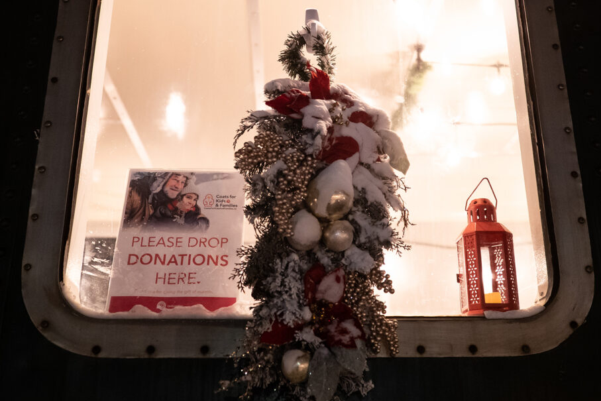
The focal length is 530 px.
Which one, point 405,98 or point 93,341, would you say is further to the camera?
point 405,98

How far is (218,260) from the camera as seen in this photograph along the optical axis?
1168 mm

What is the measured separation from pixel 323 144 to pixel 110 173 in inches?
22.7

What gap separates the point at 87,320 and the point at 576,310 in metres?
1.02

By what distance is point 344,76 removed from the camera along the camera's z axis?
4.82 feet

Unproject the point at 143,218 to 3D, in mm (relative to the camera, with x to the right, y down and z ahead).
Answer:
(-347, 40, 1189)

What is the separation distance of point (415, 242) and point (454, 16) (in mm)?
667

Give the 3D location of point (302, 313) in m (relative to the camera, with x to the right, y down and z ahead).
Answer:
(0.00, 0.19, 0.89)

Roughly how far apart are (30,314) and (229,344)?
1.32ft

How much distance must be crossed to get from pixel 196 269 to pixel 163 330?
0.49 feet

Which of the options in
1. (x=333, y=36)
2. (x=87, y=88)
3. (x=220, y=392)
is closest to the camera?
(x=220, y=392)

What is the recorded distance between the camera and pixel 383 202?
98cm

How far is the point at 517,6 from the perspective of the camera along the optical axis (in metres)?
1.39

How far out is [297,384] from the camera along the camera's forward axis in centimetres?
91

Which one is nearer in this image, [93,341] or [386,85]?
[93,341]

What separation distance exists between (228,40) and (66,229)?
2.27 feet

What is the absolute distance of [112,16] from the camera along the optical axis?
4.69 feet

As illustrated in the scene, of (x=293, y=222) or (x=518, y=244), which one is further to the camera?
(x=518, y=244)

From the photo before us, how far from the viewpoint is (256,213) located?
98 cm

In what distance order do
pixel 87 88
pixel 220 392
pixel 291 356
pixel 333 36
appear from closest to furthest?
pixel 291 356 → pixel 220 392 → pixel 87 88 → pixel 333 36

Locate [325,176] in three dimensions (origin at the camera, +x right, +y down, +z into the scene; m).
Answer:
(0.04, -0.04, 0.94)

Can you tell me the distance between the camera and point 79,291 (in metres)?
1.13

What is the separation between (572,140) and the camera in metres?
1.26
